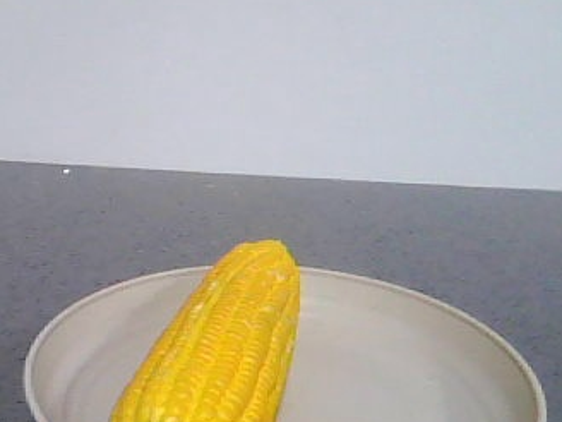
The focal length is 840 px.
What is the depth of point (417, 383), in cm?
33.5
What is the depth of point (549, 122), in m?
0.628
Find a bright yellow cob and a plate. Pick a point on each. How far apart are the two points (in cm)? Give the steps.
Bright yellow cob: at (197, 403), depth ≈ 26.9 cm
Plate: at (415, 410), depth ≈ 31.9 cm
Gap in the image plane ≈ 8.0 cm
Depth gap = 31.9 - 26.9 = 5.0 cm
Total distance = √(gap in the image plane² + depth gap²) = √(8.0² + 5.0²) = 9.4 cm
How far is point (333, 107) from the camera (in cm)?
62.2
